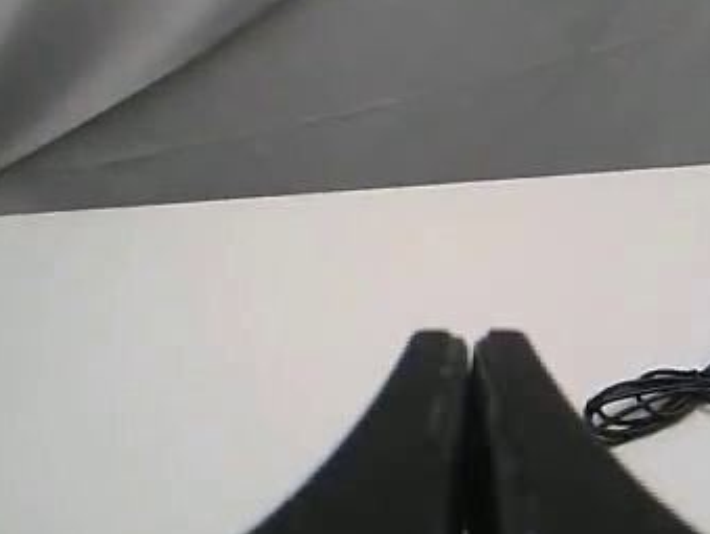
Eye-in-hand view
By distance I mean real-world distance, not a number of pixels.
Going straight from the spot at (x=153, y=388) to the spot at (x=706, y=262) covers thirty-three centimetres.
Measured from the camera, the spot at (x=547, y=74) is one hundred sixteen centimetres away.
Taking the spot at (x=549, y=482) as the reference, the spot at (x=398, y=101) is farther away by one hundred fifteen centimetres.
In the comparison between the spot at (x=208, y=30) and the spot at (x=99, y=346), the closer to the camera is the spot at (x=99, y=346).
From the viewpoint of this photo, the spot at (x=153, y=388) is sixty-two centimetres away.
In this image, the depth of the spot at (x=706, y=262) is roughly fifty-seven centimetres.
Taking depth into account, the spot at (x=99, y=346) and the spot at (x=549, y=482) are sixty-two centimetres apart.
